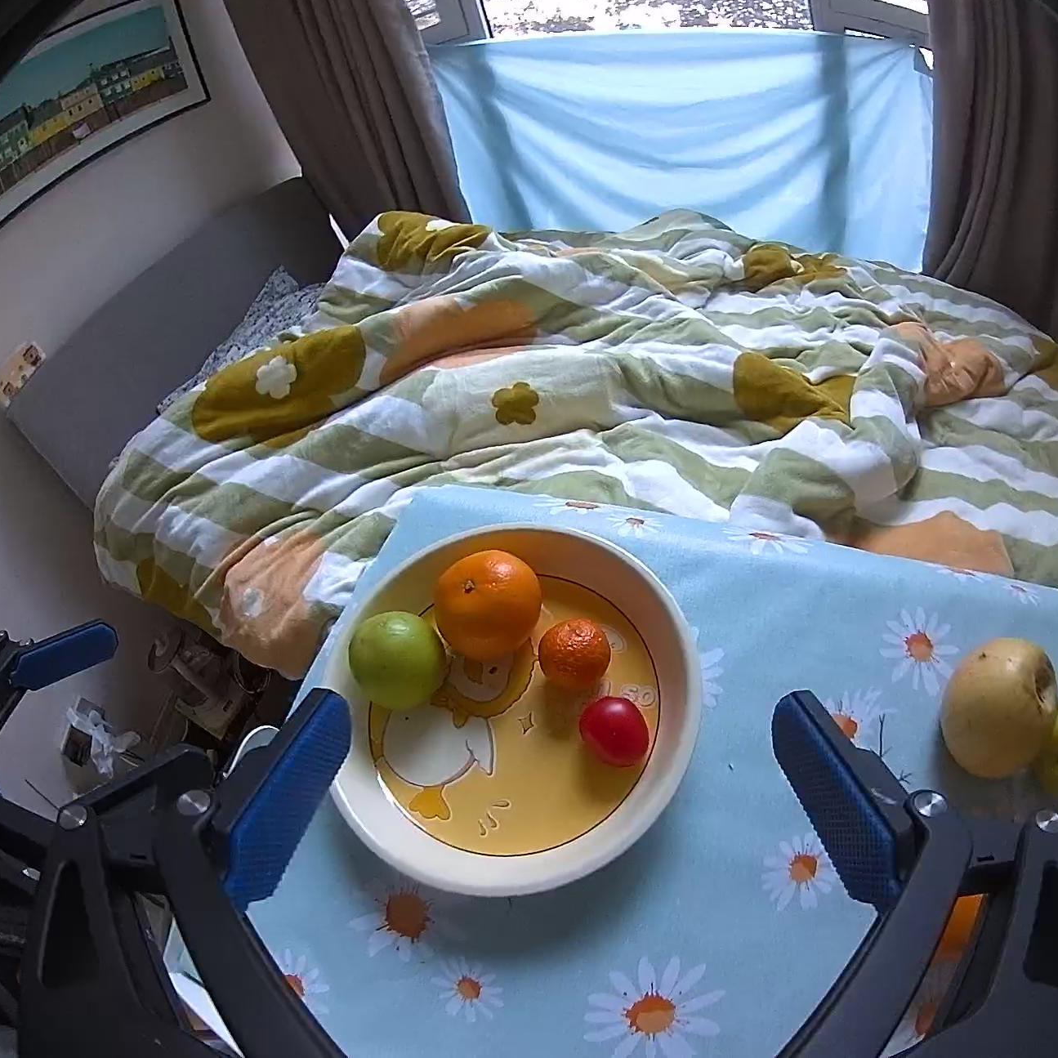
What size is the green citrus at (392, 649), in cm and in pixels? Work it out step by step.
Actual size ≈ 5.2 cm
Edges: (377, 614), (416, 706)
Size in pixels = sqrt((416 - 377)^2 + (706 - 614)^2) = 100 px
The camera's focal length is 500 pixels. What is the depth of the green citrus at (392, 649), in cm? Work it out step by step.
Depth = focal length * actual size / size in pixels = 500 * 5.2 / 100 = 26.0 cm
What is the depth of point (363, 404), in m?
0.709
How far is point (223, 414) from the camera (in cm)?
69.5
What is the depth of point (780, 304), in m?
0.772
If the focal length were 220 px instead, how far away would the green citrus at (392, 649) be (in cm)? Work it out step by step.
Depth = focal length * actual size / size in pixels = 220 * 5.2 / 100 = 11.4 cm
